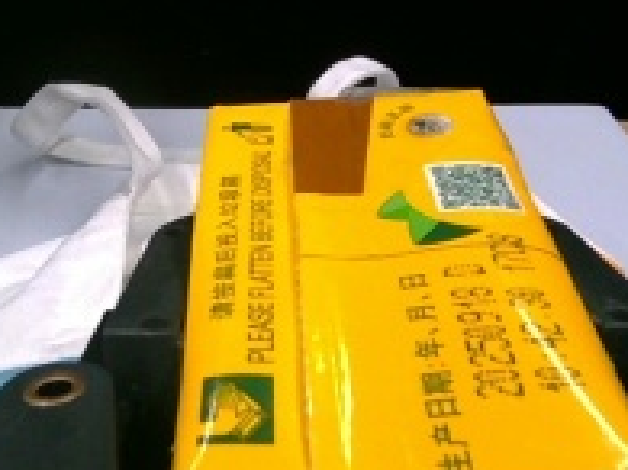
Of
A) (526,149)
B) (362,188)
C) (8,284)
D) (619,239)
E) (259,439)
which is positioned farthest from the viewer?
(526,149)

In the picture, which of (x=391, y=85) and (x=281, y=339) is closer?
(x=281, y=339)

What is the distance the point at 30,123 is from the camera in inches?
16.49

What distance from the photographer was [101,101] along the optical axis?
0.39 meters

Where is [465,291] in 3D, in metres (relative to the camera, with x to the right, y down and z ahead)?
(0.013, 0.005, 0.062)

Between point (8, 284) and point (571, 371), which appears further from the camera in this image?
point (8, 284)

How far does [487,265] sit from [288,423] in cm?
2.4

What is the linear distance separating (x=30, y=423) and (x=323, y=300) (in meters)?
0.03

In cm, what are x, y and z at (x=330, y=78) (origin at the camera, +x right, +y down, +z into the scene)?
(0.9, -8.9, 39.5)

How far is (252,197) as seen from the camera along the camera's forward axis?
7.3 cm

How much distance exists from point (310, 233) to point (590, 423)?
0.096 feet

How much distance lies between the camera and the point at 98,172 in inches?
18.14

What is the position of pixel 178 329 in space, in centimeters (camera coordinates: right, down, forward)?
(-1.2, 0.8, 6.2)

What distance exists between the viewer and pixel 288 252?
0.07 metres

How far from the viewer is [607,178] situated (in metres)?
0.50

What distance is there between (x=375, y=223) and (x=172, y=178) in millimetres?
364

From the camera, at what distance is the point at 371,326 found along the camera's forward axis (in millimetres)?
59

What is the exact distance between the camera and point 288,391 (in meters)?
0.06

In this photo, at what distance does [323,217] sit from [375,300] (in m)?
0.01

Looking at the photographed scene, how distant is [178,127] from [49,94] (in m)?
0.12

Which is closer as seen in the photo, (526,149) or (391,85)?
(391,85)

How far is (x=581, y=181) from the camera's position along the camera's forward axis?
49.6 cm

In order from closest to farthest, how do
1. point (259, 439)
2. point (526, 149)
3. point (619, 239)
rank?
point (259, 439) < point (619, 239) < point (526, 149)
